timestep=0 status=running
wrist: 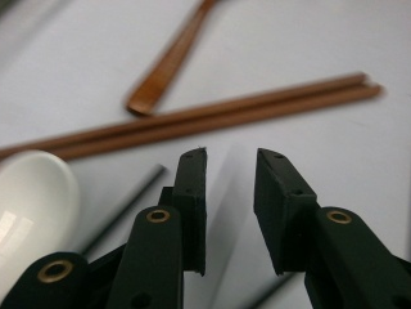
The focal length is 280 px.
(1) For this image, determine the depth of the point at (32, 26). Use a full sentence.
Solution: The estimated depth of the point at (32, 26) from the camera is 7 inches.
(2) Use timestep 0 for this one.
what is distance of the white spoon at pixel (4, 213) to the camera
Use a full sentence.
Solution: Looking through the camera, the white spoon at pixel (4, 213) is about 4 inches away.
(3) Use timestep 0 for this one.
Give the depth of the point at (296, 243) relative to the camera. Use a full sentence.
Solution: The point at (296, 243) appears at a camera distance of 3 inches.
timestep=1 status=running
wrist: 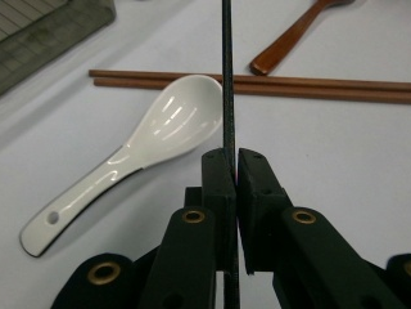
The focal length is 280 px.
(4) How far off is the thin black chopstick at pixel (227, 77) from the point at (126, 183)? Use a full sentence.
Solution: The point at (126, 183) and the thin black chopstick at pixel (227, 77) are 3 inches apart.
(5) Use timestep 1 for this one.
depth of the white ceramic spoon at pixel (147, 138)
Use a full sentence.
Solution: The white ceramic spoon at pixel (147, 138) appears at a camera distance of 6 inches.
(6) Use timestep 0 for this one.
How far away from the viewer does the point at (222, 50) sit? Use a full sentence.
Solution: Judging by eye, the point at (222, 50) is 7 inches from the camera.
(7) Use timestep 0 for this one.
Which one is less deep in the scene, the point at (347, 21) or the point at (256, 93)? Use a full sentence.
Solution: In the comparison between the point at (347, 21) and the point at (256, 93), the closer to the camera is the point at (256, 93).
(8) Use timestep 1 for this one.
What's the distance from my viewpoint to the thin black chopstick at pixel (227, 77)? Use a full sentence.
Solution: From the lens, the thin black chopstick at pixel (227, 77) is about 5 inches away.
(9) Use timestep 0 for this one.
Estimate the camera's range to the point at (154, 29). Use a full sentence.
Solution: Along the camera's viewing axis, the point at (154, 29) is 7 inches out.
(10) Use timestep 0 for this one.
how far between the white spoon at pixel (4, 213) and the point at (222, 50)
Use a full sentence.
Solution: The white spoon at pixel (4, 213) and the point at (222, 50) are 6 inches apart.
